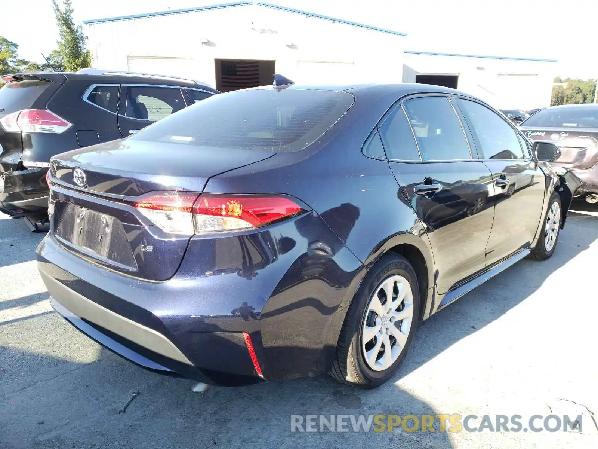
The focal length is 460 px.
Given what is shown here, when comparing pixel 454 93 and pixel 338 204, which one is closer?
pixel 338 204

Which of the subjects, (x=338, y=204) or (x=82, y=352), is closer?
(x=338, y=204)

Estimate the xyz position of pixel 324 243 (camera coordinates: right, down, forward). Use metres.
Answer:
(0.11, 0.08, 1.97)

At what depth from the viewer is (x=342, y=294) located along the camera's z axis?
6.72 ft

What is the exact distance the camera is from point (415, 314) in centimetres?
267

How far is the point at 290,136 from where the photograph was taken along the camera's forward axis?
2.25 m

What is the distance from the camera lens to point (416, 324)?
8.89ft

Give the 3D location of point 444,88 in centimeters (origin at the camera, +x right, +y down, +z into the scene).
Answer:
(102, -96, 321)

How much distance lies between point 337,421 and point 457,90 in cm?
248

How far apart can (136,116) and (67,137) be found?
32.9 inches

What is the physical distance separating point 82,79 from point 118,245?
351 cm

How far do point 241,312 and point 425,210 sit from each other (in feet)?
4.25

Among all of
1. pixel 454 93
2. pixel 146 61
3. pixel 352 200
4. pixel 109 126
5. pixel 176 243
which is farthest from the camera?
pixel 146 61

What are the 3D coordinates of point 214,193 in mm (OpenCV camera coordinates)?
(-329, -120, 1775)

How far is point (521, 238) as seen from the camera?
3887mm

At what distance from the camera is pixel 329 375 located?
2.35m

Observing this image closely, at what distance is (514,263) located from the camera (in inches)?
152

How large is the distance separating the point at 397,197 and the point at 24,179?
12.2ft

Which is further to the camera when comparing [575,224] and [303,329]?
[575,224]

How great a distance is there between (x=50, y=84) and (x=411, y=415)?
175 inches

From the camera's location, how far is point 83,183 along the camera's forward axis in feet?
6.94

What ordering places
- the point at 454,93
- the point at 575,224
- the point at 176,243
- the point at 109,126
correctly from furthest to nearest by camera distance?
the point at 575,224, the point at 109,126, the point at 454,93, the point at 176,243

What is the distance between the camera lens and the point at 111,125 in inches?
191
